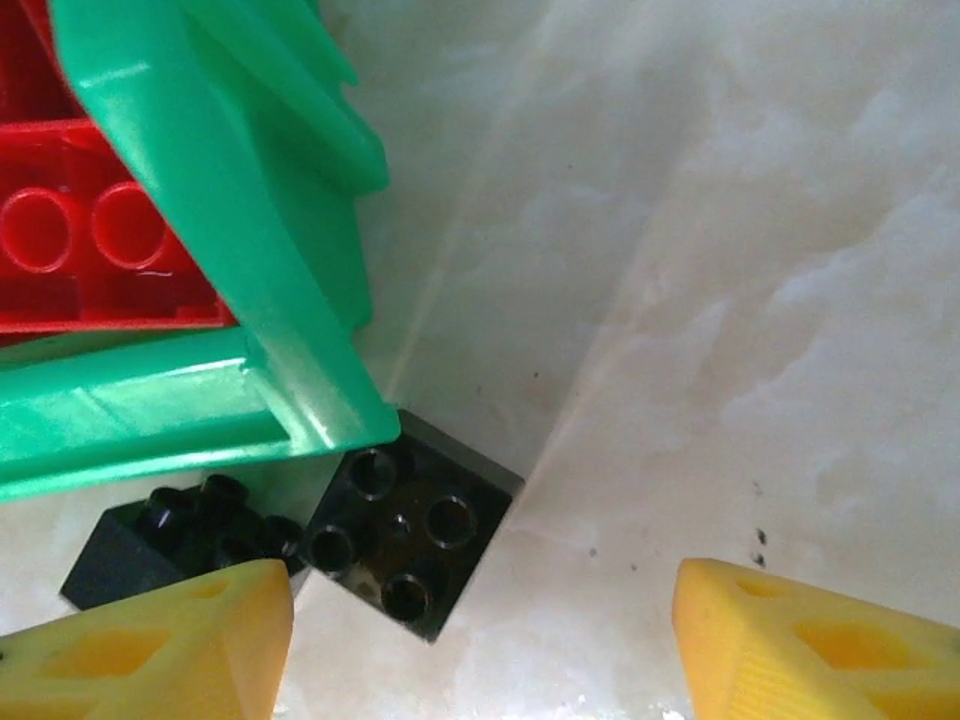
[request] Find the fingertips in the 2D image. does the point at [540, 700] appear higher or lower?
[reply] Lower.
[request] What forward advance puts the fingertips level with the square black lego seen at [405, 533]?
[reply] 1.4 cm.
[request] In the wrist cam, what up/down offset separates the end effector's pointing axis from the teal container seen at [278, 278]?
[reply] Up by 5.1 cm.
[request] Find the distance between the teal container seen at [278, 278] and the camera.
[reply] 7.2 cm.
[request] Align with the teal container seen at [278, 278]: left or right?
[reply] Left.
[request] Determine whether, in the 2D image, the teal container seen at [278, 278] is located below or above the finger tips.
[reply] Above.
